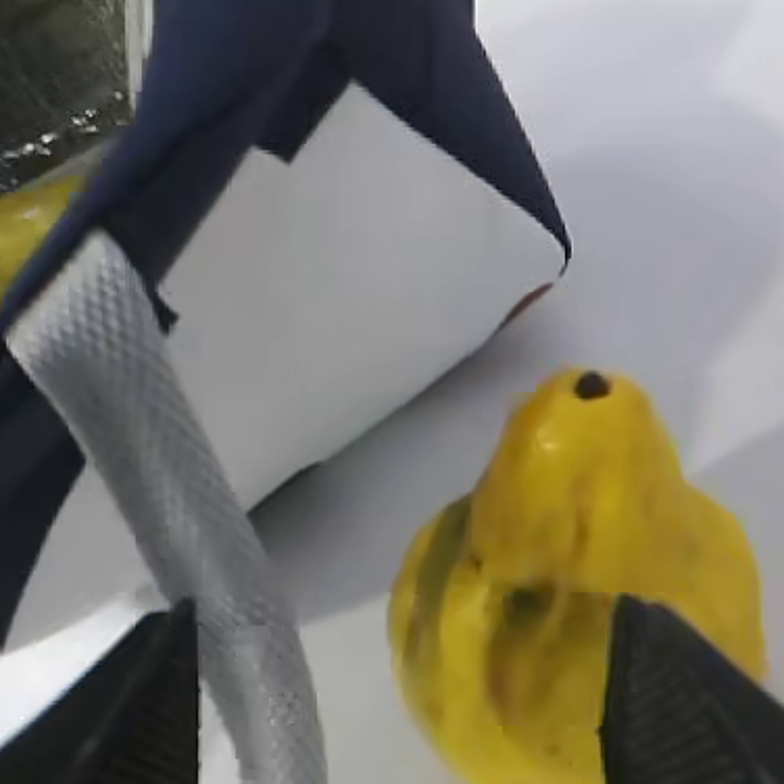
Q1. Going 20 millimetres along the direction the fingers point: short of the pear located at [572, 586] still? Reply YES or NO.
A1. YES

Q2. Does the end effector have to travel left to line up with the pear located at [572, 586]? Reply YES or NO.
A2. NO

